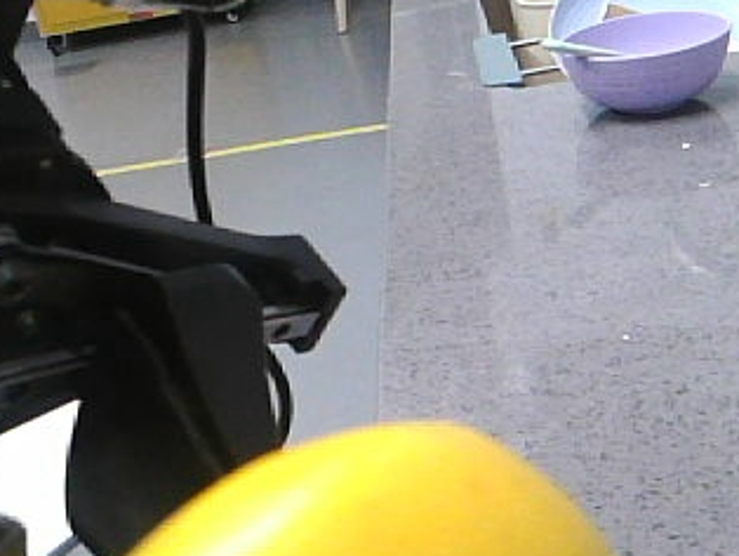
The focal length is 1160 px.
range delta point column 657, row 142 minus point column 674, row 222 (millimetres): 117
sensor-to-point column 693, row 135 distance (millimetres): 804
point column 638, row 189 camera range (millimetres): 739
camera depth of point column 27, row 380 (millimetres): 196
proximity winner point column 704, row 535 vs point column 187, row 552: point column 187, row 552
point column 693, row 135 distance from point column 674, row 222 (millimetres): 142
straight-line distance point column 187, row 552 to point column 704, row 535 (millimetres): 397
